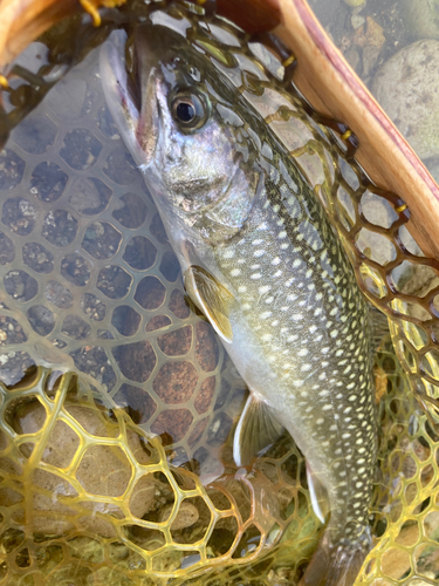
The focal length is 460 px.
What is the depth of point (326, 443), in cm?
28.0
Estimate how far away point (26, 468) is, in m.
0.218
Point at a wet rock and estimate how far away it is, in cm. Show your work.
Location: (89, 471)
Opposite edges: (12, 420), (187, 525)
Apparent size = √((187 − 12)² + (525 − 420)²) = 204 px
True size ≈ 10.5 cm
Depth = focal length × true size ÷ apparent size = 460 × 10.5 ÷ 204 = 23.7 cm
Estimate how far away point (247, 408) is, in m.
0.279
